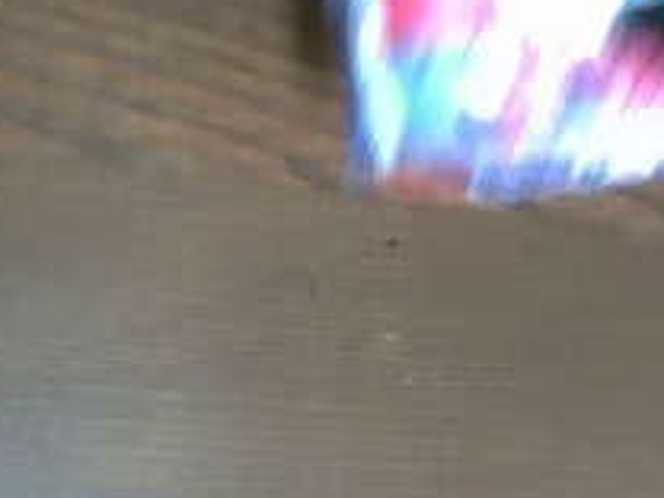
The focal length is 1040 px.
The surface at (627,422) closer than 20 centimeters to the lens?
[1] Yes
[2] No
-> 2
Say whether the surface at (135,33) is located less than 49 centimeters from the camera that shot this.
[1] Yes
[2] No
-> 1
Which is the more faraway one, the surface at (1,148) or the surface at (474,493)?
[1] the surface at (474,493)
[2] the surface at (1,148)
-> 1
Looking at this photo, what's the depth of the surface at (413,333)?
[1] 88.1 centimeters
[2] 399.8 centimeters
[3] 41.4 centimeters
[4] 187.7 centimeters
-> 3
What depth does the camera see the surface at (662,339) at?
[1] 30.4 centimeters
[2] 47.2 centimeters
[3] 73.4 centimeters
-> 2
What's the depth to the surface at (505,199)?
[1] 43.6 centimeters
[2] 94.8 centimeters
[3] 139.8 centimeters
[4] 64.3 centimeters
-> 1
